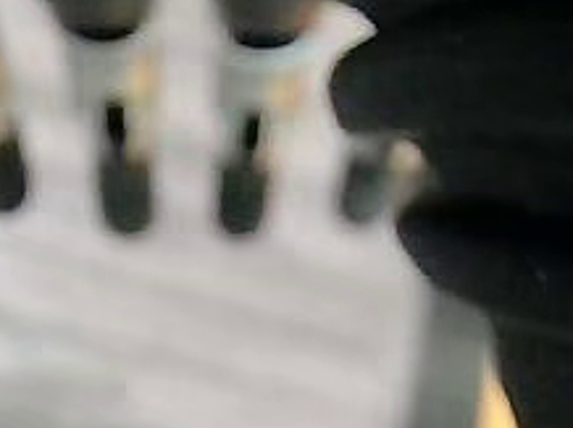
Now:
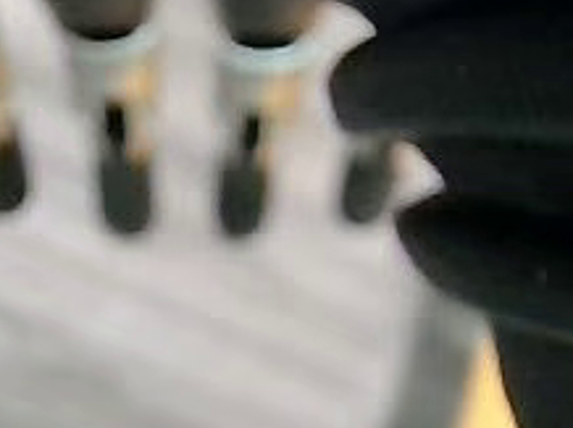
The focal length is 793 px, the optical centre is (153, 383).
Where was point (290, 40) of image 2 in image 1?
on the gripper
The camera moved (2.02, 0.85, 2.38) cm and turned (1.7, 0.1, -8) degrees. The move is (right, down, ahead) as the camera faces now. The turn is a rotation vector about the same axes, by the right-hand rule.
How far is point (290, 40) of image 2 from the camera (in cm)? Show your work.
Same point in image 1: it moves with the camera, so can't triangulate
Depth by eye ≈ 13.0 cm
